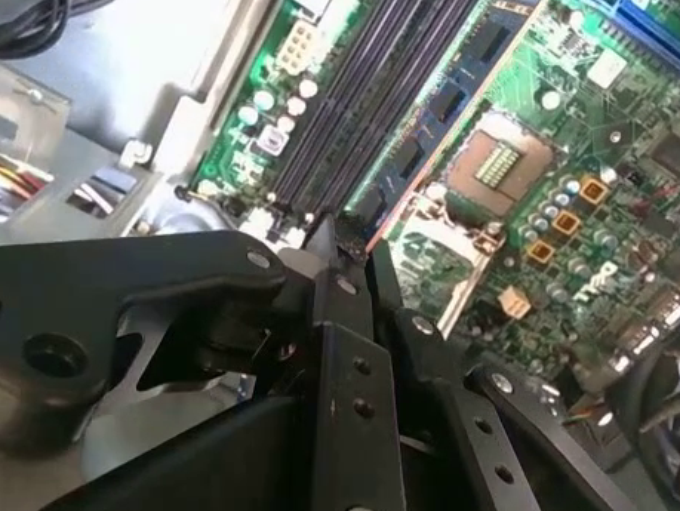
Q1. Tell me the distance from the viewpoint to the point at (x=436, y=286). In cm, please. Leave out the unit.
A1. 30.6

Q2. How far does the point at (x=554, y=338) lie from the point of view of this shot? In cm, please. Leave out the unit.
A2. 32.2

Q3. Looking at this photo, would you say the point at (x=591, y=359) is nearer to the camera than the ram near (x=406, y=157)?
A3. no

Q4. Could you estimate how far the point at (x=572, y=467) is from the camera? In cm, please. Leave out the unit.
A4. 9.7

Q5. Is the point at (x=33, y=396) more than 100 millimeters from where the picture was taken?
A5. no

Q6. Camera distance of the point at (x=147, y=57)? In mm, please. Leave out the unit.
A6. 269

